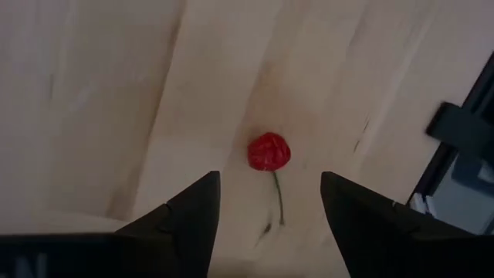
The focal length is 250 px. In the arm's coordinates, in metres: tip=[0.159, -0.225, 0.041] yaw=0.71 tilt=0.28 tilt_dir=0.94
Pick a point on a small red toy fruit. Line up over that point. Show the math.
Small red toy fruit: pixel (268, 151)
Going straight down, the gripper lands at: (245, 152)
Gap right in the picture: about 0.013 m
Gap up in the picture: about 0.001 m
Picture right, in the arm's axes = (cos(yaw), sin(yaw)) = (cos(0.71), sin(0.71)) = (0.758, 0.652)
Picture up, in the arm's axes = (-sin(yaw), cos(yaw)) = (-0.652, 0.758)
Move = gap right * picture right + gap up * picture up = 0.013 * (0.758, 0.652) + 0.001 * (-0.652, 0.758) = (0.009, 0.009) m
Target = tip + move = (0.159, -0.225) + (0.009, 0.009) = (0.168, -0.216) m
Length of the move = sqrt(0.009^2 + 0.009^2) = 0.013 m
Lined up already (within 0.02 m)? 0.013 < 0.02, so yes
